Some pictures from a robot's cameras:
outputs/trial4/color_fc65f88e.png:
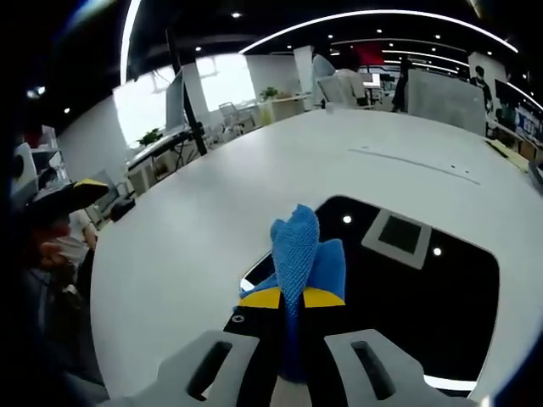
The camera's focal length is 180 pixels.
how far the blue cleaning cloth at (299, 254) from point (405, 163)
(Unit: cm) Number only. 28.2
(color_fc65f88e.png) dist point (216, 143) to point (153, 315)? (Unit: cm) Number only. 435.6
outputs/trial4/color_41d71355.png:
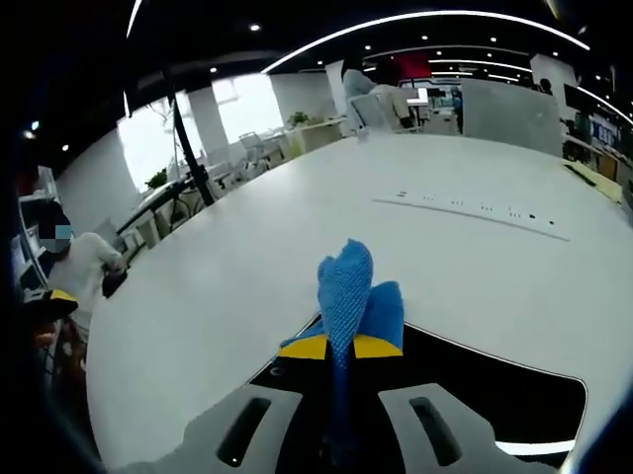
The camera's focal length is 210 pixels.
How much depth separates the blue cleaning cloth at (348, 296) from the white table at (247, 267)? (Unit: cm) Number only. 12.4
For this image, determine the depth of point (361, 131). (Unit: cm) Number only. 72.2
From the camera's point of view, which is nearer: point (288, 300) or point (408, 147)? point (288, 300)
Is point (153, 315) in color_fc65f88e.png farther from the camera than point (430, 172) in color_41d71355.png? no
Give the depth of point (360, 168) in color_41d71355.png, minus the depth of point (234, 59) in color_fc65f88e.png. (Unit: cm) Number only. -318.0
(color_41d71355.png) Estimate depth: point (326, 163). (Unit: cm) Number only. 54.6
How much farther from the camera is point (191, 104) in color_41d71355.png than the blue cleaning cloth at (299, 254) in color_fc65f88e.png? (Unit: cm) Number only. 280.9
